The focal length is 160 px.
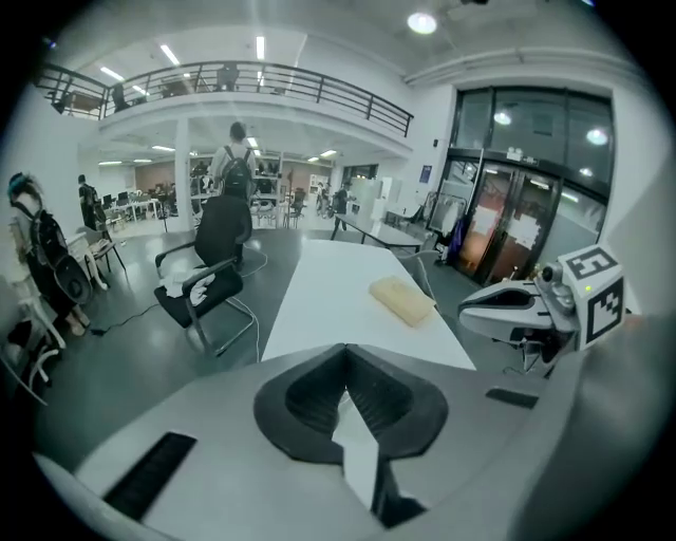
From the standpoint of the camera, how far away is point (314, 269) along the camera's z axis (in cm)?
81.8

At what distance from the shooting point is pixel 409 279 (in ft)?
2.997

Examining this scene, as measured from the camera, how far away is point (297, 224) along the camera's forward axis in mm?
4495

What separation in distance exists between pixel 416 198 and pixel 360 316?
4910mm

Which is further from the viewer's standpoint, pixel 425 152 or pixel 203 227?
pixel 425 152

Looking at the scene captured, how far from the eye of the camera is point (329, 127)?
320.4cm

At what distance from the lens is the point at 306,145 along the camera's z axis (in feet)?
13.837

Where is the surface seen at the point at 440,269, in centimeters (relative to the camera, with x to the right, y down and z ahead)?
(239.4, 3.1, 348.6)

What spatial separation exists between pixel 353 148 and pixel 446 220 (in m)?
3.620

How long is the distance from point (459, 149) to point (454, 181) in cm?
91.8

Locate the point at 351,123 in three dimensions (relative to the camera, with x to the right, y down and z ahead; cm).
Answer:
(23.7, -376.8, 324.9)

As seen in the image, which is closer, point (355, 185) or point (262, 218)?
point (262, 218)

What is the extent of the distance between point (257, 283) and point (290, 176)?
3.526 m

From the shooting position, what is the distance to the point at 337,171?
498.3 cm

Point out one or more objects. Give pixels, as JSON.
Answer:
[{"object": "office chair", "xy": [206, 280]}]

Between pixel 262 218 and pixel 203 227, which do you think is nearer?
pixel 203 227

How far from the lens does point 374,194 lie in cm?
495.6

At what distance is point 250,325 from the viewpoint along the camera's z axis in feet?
4.346
